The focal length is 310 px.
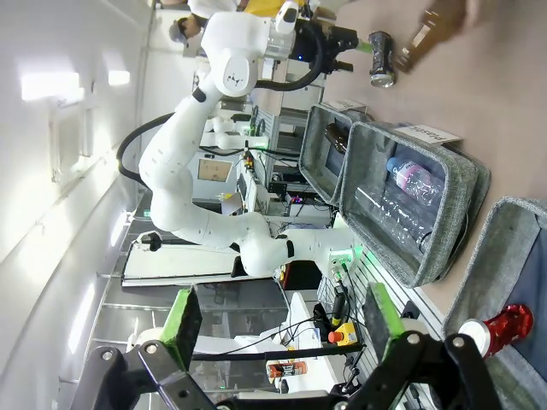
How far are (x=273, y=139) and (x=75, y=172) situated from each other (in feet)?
6.868

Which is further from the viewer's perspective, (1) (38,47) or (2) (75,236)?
(2) (75,236)

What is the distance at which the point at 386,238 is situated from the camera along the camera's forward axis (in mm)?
596

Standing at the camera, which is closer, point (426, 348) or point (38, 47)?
point (426, 348)

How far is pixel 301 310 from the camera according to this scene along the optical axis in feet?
4.098

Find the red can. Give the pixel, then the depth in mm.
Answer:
(500, 328), 277 mm

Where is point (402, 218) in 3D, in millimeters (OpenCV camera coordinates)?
(254, 14, 581)

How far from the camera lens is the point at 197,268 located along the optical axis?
150.23 inches

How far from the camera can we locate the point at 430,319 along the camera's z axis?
667mm

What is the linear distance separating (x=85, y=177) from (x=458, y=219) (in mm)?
3507

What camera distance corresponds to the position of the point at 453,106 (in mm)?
460

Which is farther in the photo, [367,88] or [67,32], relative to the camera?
[67,32]

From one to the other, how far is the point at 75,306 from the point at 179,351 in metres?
3.271

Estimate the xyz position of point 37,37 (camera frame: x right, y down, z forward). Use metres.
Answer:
(-1.904, -1.400, 1.676)

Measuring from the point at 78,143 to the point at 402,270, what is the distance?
3.295m

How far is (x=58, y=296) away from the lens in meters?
2.253

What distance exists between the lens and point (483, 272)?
35.4 centimetres

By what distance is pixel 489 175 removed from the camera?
388 mm
